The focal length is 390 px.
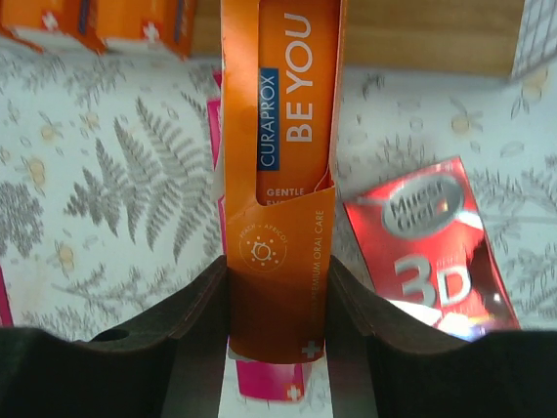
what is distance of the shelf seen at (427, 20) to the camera 189 millimeters
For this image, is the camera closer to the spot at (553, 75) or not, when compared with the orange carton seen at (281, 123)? No
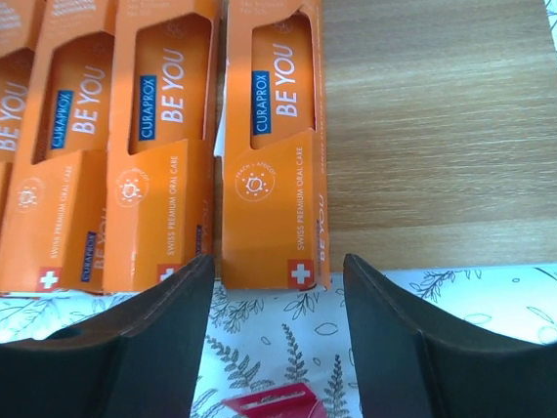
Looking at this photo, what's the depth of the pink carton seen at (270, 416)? 152 millimeters
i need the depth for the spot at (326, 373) 173 millimeters
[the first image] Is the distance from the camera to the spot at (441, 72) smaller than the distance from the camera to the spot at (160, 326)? No
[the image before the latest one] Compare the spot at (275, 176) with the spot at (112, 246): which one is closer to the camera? The spot at (275, 176)
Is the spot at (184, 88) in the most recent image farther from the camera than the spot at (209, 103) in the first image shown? No
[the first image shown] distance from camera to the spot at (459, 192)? 169 millimeters
